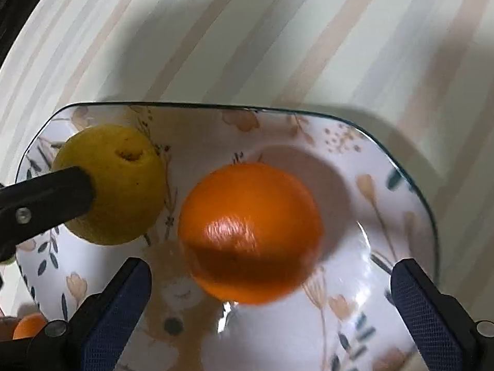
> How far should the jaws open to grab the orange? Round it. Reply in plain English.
Probably around 0.06m.
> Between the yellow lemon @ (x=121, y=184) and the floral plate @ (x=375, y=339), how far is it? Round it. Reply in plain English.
My estimate is 0.14m.
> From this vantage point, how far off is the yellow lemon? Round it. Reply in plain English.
It's about 0.13m away.
